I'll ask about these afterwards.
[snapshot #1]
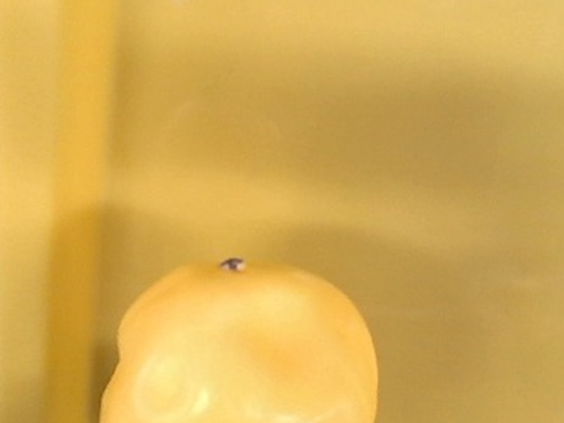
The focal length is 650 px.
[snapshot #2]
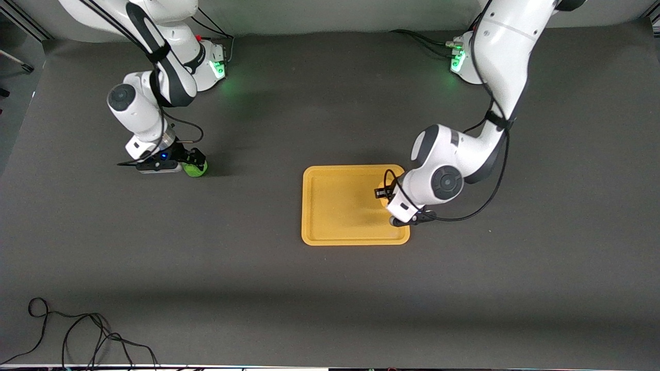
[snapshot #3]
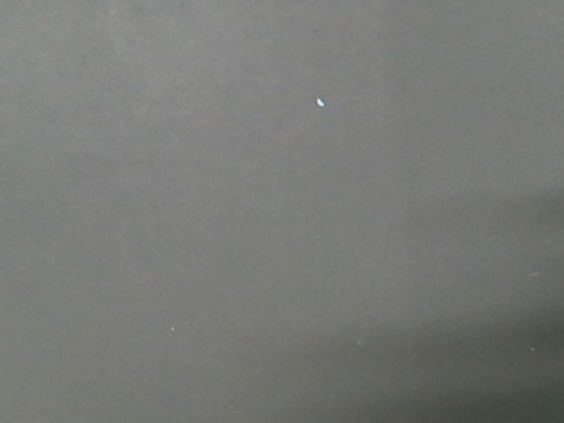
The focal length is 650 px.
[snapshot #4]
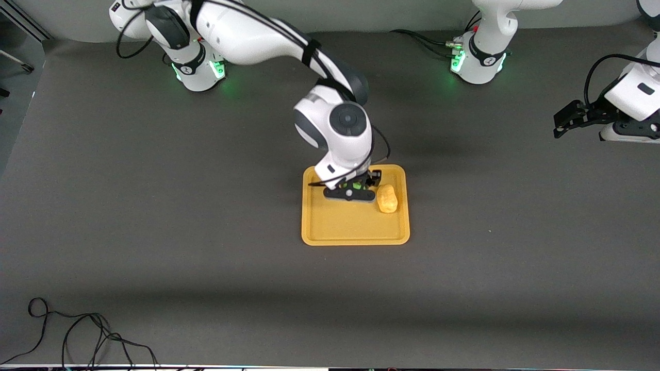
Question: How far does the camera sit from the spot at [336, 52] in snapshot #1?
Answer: 18.1 cm

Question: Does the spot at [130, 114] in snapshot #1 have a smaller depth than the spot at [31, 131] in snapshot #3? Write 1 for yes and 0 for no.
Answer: 1

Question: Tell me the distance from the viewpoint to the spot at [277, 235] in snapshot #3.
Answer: 54.8 cm

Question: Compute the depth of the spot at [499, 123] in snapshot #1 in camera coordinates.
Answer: 19.6 cm

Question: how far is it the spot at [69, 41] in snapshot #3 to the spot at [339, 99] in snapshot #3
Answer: 22.5 cm

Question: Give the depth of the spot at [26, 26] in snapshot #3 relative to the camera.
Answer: 53.9 cm

